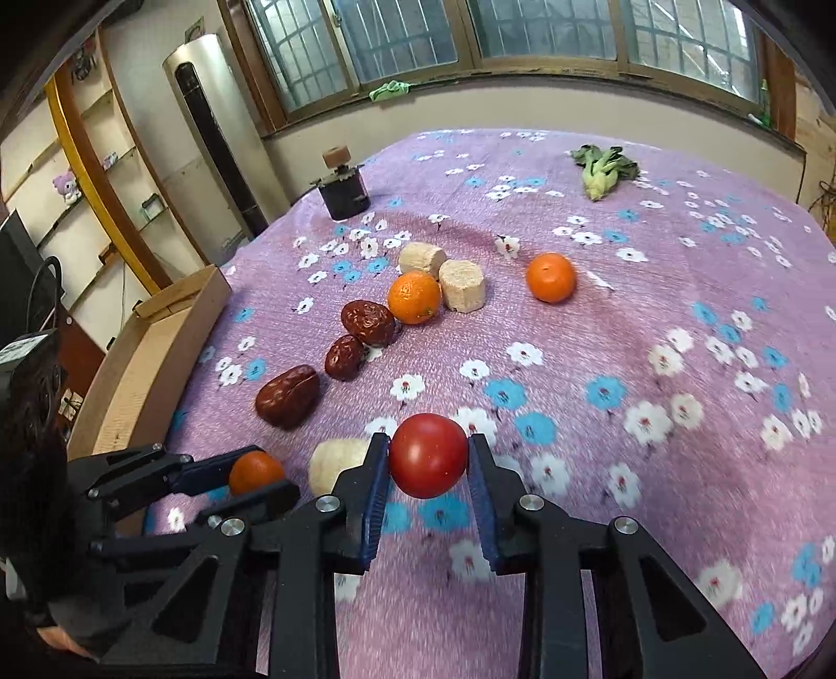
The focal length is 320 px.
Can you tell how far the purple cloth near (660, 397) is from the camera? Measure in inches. The camera is 5.4 in from the purple cloth near (660, 397).
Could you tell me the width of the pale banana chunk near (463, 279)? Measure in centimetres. It measures about 3.0 cm.
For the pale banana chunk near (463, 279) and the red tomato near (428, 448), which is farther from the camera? That's the pale banana chunk.
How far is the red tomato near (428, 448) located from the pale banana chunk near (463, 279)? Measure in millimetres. The distance is about 135 mm.
